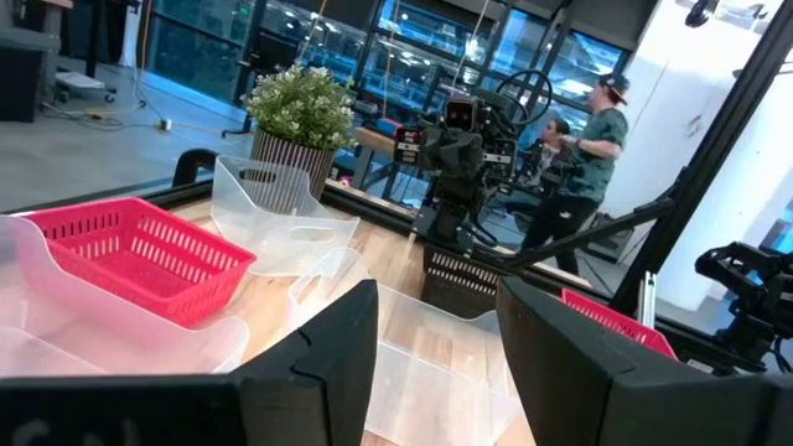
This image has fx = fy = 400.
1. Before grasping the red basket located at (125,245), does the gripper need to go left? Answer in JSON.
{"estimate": true}
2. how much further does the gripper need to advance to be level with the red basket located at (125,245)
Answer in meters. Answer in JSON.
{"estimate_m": 0.276}
